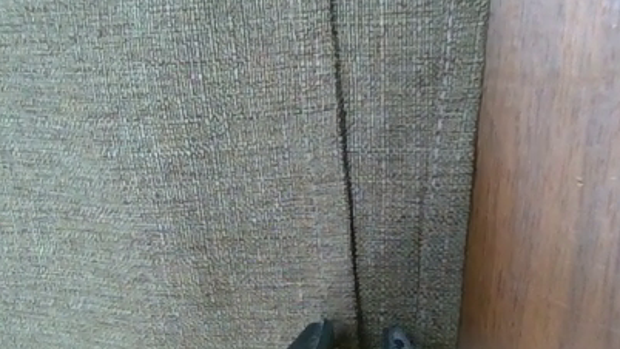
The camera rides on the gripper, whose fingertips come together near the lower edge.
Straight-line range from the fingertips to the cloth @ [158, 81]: 7.7 centimetres.
